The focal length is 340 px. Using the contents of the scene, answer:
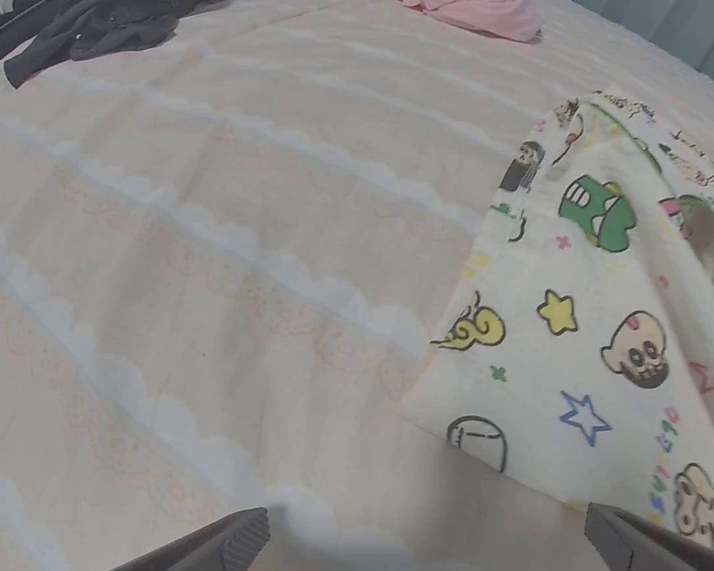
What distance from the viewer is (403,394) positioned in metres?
0.112

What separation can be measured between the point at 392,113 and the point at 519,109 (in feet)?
0.359

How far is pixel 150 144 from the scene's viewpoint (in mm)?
205

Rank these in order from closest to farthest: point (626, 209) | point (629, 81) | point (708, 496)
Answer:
1. point (708, 496)
2. point (626, 209)
3. point (629, 81)

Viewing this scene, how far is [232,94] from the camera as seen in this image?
0.778 feet

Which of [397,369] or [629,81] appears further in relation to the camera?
[629,81]

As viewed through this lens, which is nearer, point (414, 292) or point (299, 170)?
point (414, 292)

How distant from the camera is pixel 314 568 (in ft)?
0.267

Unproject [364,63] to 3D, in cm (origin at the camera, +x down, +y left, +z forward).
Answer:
(-18.8, 0.0, 27.1)

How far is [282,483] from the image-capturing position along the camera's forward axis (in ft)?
0.313

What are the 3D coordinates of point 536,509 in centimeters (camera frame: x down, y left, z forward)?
(7.6, -6.0, 9.0)

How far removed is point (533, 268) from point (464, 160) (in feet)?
0.281

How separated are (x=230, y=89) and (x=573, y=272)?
0.263 metres

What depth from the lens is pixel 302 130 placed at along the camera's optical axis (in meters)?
0.208

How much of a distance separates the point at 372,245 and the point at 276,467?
0.325ft

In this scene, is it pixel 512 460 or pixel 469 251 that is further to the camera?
pixel 469 251

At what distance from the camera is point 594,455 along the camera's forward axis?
3.95 inches

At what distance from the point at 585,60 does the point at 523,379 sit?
0.505 meters

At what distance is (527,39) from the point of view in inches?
14.08

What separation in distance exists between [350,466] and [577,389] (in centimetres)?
9.6

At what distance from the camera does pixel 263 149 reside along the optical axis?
0.197 meters

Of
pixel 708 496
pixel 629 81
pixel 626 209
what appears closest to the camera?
pixel 708 496

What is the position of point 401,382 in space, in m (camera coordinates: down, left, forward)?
(0.033, -0.015, 0.114)
